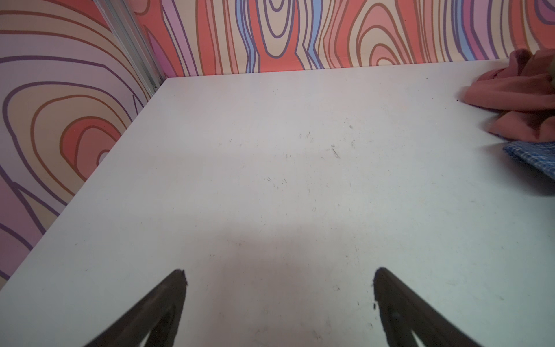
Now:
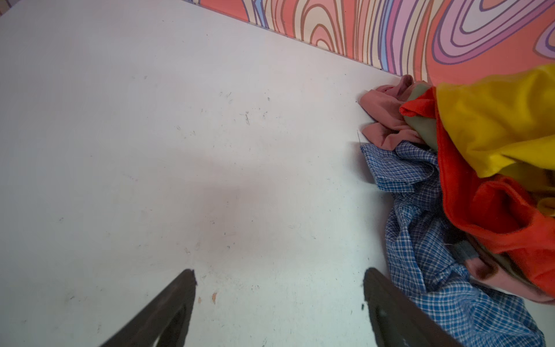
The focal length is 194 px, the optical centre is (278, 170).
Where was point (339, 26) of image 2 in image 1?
[400, 38]
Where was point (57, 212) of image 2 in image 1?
hidden
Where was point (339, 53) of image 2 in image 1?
[406, 63]
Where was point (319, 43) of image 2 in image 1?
[380, 62]
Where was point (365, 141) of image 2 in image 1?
[501, 141]
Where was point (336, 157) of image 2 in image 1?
[468, 170]
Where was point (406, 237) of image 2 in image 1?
out of view
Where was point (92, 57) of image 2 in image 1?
[187, 137]
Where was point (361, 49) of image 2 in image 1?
[432, 50]
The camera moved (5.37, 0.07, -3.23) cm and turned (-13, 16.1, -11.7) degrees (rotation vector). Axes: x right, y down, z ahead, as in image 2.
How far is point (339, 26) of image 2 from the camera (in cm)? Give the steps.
In image 1: (400, 38)
Lens distortion: small, but non-square pixels can throw off triangulation
Depth by eye: about 39.4 cm
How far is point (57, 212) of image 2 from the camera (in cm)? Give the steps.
In image 1: hidden, so can't triangulate
Depth by eye: about 16.9 cm
